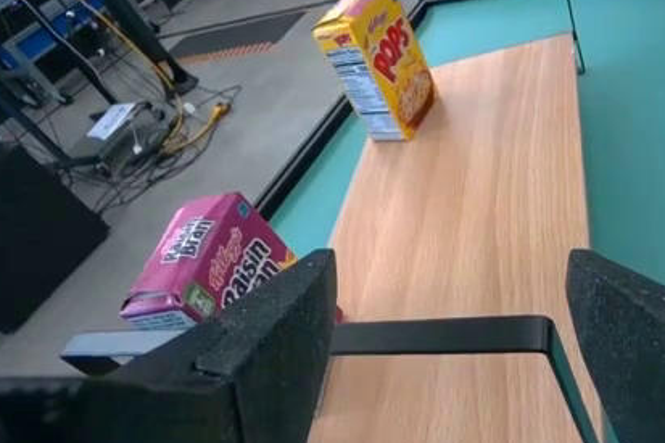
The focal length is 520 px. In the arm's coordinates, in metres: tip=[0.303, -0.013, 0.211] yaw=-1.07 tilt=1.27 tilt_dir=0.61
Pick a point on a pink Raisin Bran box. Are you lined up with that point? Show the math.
Pink Raisin Bran box: at (208, 264)
Going straight down, the gripper lands: below the picture
Gap right in the picture ~ -0.133 m
Gap up in the picture ~ 0.097 m
Picture right, in the arm's axes = (cos(yaw), sin(yaw)) = (cos(-1.07), sin(-1.07)) = (0.480, -0.877)
Picture up, in the arm's axes = (-sin(yaw), cos(yaw)) = (0.877, 0.480)
Move = gap right * picture right + gap up * picture up = -0.133 * (0.480, -0.877) + 0.097 * (0.877, 0.480) = (0.021, 0.163) m
Target = tip + move = (0.303, -0.013) + (0.021, 0.163) = (0.324, 0.150) m
Length of the move = sqrt(0.021**2 + 0.163**2) = 0.164 m
Lined up (within 0.02 m)? 0.164 >= 0.02, so no
